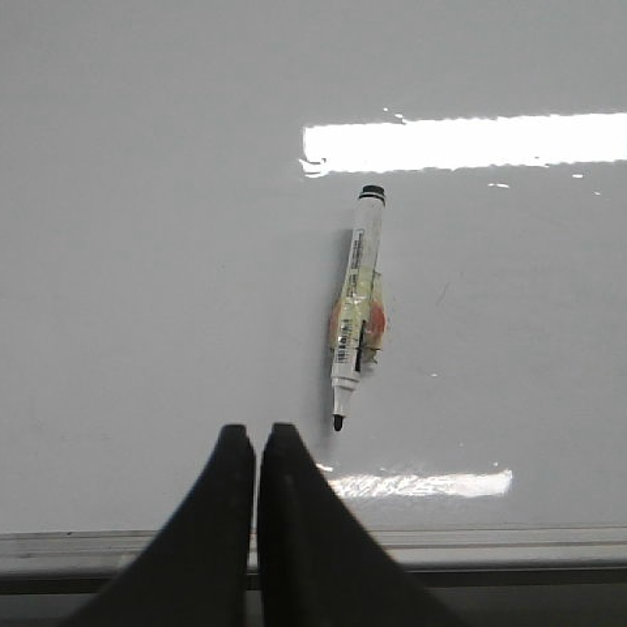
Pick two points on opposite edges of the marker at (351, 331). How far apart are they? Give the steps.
True size ≈ 13.5 cm
Edges: (340, 429), (369, 185)
Size in the image = √((369 − 340)² + (429 − 185)²) = 246 px
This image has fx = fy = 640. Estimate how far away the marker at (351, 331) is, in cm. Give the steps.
Depth = focal length × true size ÷ size in the image = 640 × 13.5 ÷ 246 = 35.1 cm
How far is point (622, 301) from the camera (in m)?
0.37
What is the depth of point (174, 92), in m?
0.41
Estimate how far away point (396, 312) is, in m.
0.36
